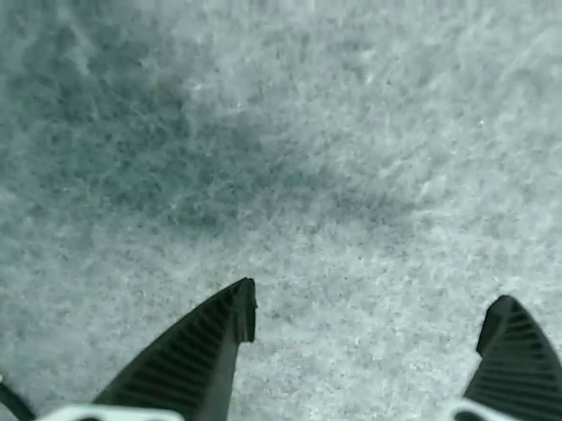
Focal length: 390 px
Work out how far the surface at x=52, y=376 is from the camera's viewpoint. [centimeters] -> 15.7 centimeters
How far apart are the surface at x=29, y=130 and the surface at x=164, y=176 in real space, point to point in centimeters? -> 4.8 centimeters
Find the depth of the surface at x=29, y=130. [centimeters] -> 13.6 centimeters
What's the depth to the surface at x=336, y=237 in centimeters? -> 14.4 centimeters
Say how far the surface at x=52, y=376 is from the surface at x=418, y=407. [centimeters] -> 14.6 centimeters
